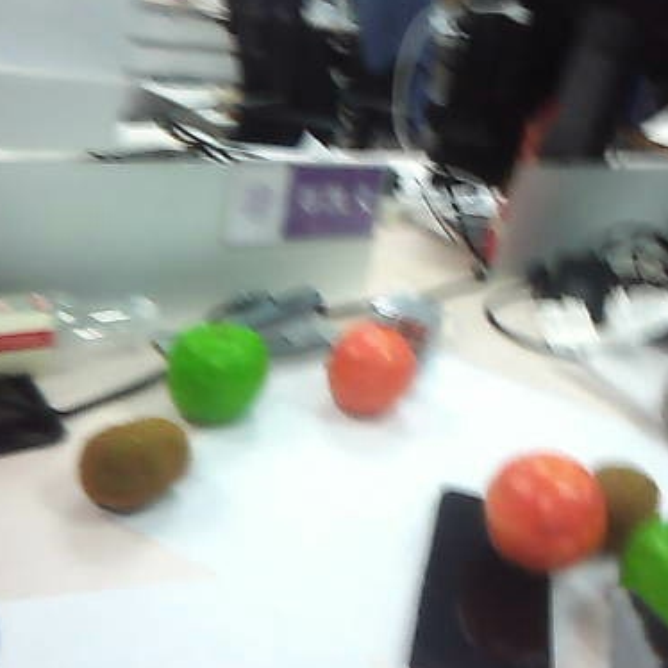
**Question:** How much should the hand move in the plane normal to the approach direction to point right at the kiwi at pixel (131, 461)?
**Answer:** 0.144 m to the left and 0.265 m down

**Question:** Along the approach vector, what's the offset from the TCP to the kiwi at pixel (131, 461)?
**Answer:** 0.319 m

